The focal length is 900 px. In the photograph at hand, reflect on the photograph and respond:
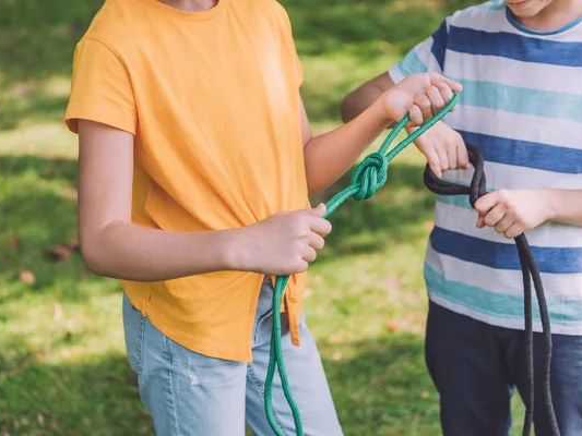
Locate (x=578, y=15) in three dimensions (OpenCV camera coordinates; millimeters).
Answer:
(612, -431, 1935)

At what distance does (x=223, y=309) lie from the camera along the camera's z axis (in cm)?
177

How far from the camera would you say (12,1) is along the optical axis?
6.72 metres

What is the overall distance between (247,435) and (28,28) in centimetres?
436

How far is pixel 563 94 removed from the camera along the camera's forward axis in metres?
1.95

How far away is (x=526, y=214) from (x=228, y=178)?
630 mm

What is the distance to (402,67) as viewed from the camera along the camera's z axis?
2.17 meters

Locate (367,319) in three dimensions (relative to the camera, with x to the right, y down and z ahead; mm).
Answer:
(304, 406, 3601)

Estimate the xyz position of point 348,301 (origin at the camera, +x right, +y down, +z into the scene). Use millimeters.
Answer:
(237, 342, 3702)

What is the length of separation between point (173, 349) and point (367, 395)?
5.13 ft

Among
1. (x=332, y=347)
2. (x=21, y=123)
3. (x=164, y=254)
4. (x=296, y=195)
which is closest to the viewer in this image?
(x=164, y=254)

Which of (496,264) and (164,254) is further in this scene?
(496,264)

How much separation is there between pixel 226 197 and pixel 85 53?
1.22 feet

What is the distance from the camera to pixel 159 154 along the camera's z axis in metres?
1.67

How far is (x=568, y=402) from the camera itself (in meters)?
2.04

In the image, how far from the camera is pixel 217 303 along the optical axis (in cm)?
177

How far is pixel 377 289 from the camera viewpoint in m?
3.79

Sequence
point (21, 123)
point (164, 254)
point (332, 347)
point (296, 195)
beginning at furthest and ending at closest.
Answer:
point (21, 123) → point (332, 347) → point (296, 195) → point (164, 254)

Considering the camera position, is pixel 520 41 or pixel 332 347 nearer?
pixel 520 41

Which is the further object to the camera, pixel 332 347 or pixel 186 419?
pixel 332 347

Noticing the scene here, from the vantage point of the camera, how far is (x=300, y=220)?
1488 mm

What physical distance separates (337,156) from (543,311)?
0.54 meters

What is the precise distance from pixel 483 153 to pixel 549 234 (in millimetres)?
235
